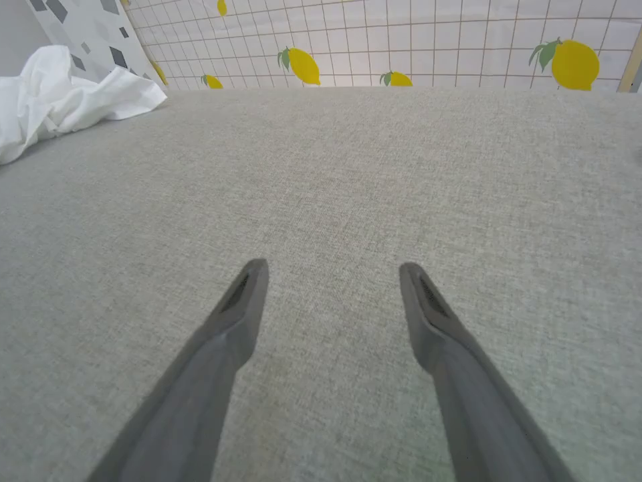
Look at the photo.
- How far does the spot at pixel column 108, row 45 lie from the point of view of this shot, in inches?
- Approx. 43.4 in
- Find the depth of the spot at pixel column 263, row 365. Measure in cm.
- Approx. 12.0 cm
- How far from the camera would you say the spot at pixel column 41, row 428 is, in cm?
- Approx. 12.2 cm
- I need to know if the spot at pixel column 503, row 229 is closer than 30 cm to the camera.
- Yes
